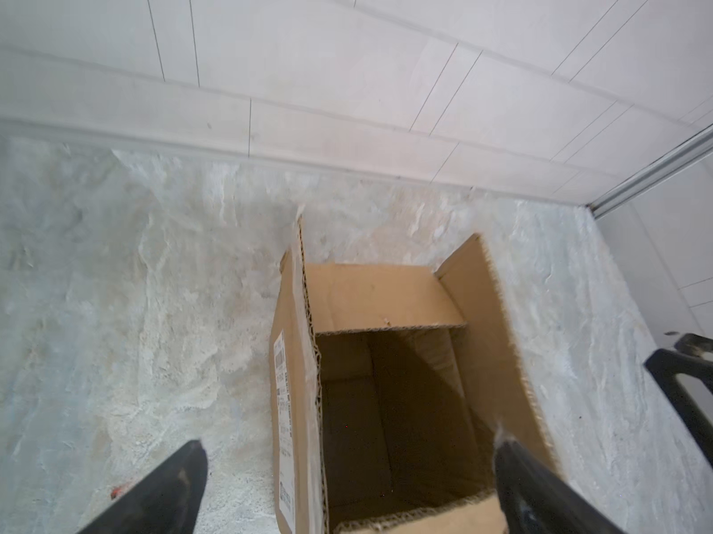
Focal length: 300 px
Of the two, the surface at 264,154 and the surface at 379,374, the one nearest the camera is the surface at 379,374.
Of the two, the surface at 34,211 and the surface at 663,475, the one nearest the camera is the surface at 34,211.
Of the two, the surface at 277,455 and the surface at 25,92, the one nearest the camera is the surface at 277,455.
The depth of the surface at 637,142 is 58.5 cm.
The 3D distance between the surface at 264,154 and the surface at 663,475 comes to 77.6 cm.
